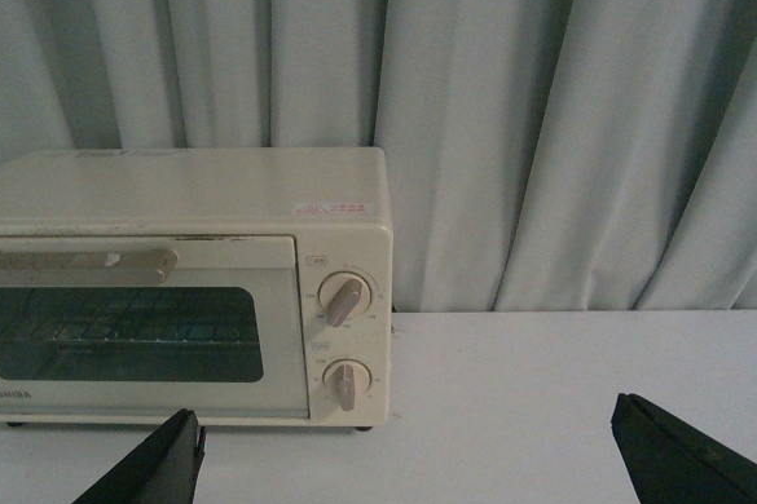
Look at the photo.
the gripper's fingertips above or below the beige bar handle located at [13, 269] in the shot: below
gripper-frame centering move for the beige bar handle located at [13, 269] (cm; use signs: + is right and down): [-21.8, 7.7]
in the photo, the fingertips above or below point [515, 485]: above
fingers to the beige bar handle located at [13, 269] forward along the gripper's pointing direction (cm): 21.4
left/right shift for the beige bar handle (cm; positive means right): -21.8
